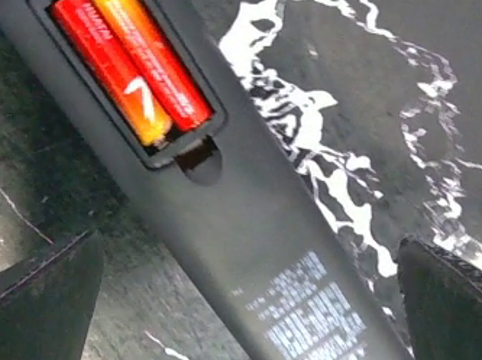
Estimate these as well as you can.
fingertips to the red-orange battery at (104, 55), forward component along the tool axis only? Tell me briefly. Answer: 3.4cm more.
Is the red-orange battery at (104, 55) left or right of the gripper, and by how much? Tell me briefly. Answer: Should be 3.7cm to the left.
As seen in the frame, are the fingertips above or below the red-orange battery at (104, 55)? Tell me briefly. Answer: The fingertips appear below the red-orange battery at (104, 55) in the frame.
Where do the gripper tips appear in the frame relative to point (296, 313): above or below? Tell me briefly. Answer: In the frame, the gripper tips are above point (296, 313).
